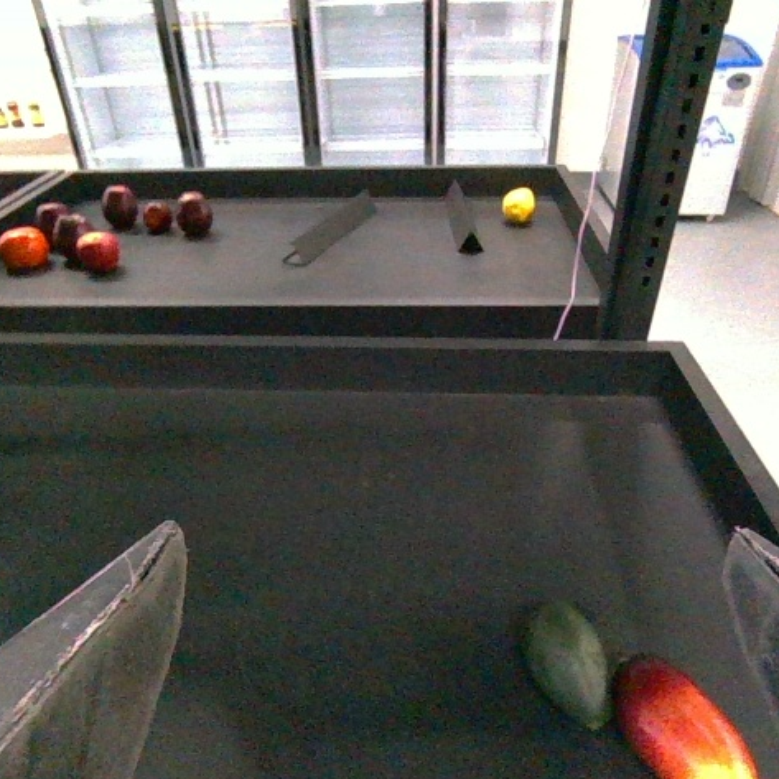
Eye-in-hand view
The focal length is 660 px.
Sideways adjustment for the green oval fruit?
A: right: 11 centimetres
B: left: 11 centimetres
A: right: 11 centimetres
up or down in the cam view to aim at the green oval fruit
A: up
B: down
B: down
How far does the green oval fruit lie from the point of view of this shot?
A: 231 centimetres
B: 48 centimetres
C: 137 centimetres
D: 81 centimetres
B: 48 centimetres
